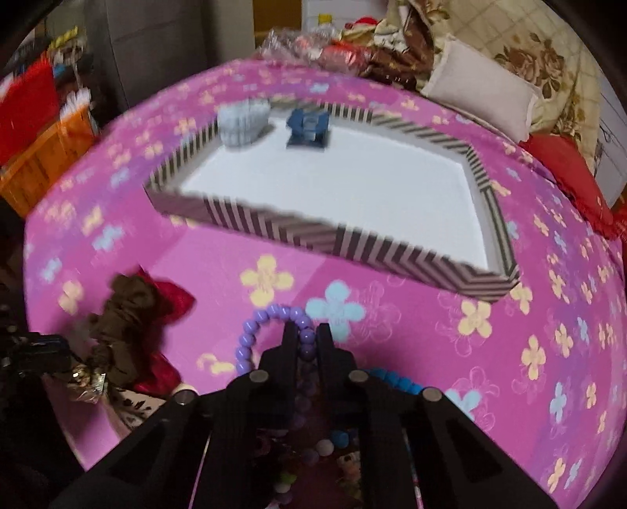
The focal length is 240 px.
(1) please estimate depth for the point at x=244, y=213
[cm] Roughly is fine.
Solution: 17 cm.
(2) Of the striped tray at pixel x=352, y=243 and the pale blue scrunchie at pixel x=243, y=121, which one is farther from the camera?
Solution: The pale blue scrunchie.
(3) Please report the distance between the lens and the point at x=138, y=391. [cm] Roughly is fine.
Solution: 11 cm.
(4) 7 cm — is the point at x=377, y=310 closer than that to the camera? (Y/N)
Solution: N.
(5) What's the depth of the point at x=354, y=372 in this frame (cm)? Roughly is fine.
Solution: 8 cm.
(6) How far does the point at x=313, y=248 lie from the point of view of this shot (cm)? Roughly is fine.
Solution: 18 cm.
